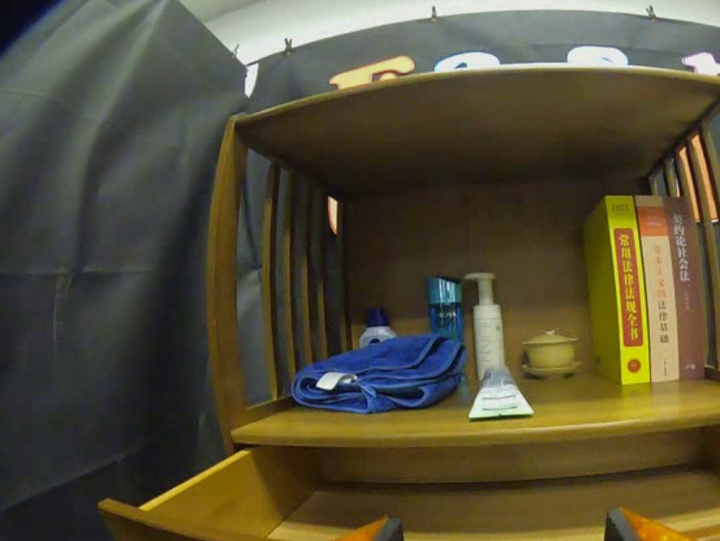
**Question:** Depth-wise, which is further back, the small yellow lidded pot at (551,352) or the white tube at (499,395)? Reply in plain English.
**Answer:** The small yellow lidded pot is deeper.

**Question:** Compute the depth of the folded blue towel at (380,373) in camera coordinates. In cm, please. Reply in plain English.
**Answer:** Estimated at 45.8 centimetres.

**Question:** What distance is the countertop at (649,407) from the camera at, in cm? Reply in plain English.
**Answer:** The countertop at (649,407) sits about 29.8 centimetres away.

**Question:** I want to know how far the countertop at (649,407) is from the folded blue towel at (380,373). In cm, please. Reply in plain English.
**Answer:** About 28.4 centimetres apart.

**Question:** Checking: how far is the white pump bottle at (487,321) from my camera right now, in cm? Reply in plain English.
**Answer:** It's 61.7 centimetres away.

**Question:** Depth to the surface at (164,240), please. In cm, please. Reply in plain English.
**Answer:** It's 98.0 centimetres away.

